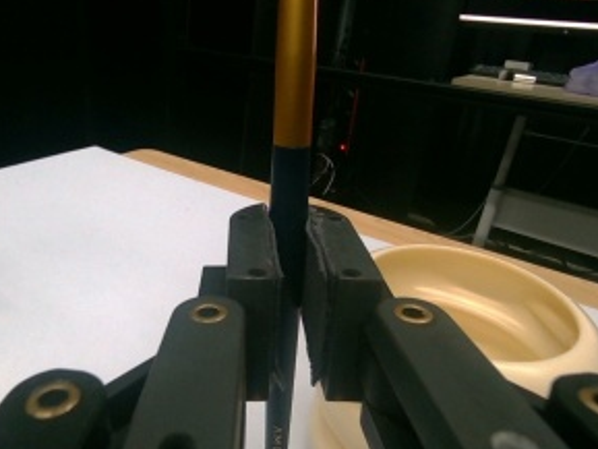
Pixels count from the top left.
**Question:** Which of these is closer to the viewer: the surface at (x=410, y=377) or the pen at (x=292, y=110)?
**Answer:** Looks like the surface at (x=410, y=377).

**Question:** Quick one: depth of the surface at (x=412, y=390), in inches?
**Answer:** 2.4 in from the camera.

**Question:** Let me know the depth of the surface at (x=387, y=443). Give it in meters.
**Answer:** Around 0.071 m.

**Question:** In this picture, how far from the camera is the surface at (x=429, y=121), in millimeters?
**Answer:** Its depth is about 1630 mm.

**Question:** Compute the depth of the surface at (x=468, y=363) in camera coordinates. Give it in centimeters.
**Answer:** 6.3 cm.

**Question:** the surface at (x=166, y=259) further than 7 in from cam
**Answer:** Yes.

